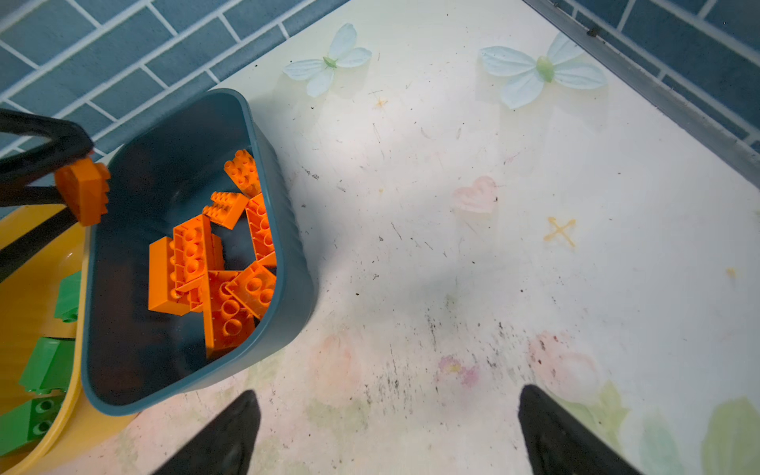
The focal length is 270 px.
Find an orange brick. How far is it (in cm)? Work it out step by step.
Position in the image: (228, 206)
Opposite edges: (216, 223), (232, 193)
Size in pixels = √((232 − 216)² + (223 − 193)²) = 34 px
Actual size ≈ 3.0 cm
Depth = focal length × actual size / size in pixels = 270 × 3.0 / 34 = 23.8 cm
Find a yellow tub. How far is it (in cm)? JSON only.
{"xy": [83, 428], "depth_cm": 19.0}
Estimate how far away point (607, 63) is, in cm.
24.3
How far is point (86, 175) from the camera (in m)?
0.176
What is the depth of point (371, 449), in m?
0.184
